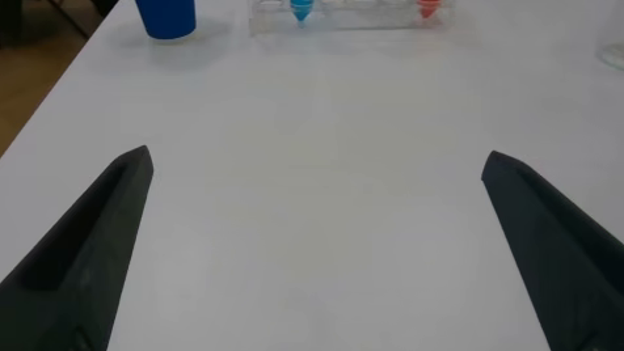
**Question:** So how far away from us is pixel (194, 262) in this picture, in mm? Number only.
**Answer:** 266

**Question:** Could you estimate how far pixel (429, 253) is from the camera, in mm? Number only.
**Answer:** 277

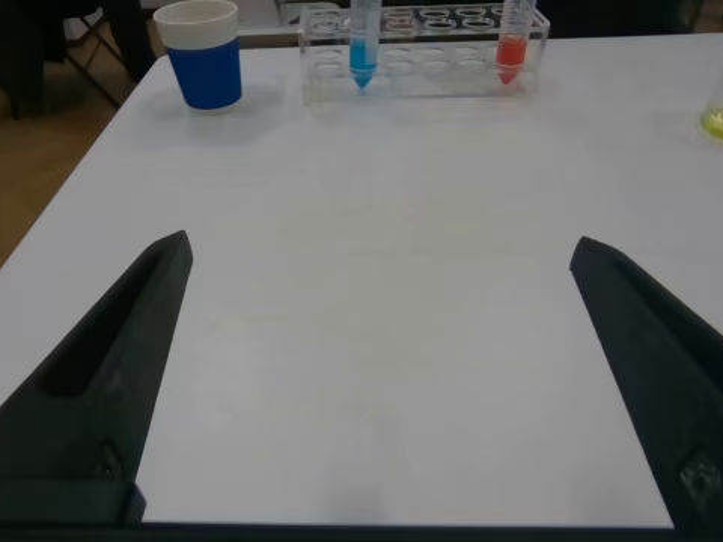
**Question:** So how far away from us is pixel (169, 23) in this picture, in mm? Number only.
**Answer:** 416

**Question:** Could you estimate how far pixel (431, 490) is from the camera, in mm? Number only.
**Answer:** 221

